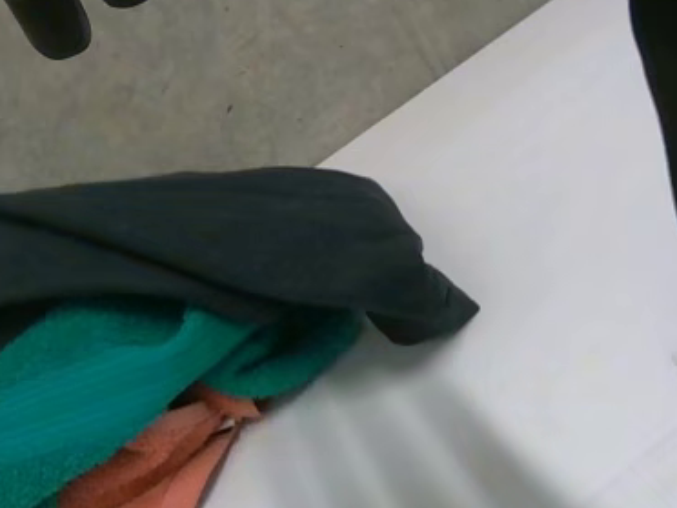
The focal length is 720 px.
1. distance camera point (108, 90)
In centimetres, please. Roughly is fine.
about 67 centimetres
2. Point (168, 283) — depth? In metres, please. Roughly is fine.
about 0.34 metres
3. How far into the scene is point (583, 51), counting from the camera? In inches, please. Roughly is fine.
about 22 inches
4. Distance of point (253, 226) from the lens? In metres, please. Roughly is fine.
about 0.35 metres
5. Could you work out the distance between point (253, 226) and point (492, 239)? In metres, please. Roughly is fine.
about 0.14 metres
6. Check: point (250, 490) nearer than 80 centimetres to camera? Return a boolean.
true
